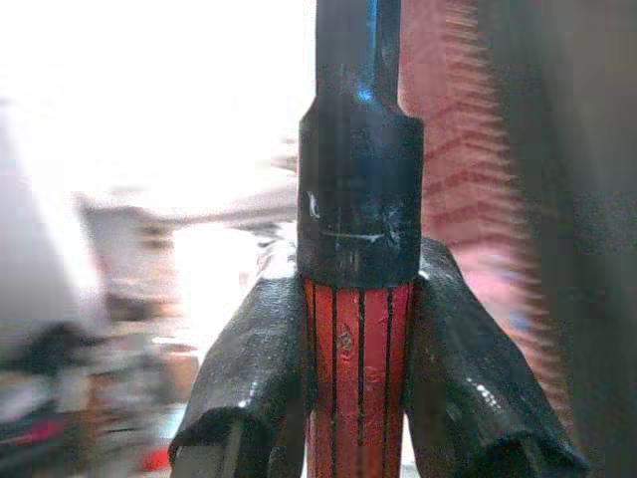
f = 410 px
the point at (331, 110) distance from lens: 6.5 cm.
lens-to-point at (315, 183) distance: 6.8 cm.
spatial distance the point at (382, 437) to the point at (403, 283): 3.2 cm.
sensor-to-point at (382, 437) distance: 7.9 cm.
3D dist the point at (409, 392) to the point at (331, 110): 5.2 cm.
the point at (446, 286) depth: 7.0 cm.
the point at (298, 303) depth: 6.9 cm.
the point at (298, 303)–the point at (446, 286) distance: 2.6 cm.
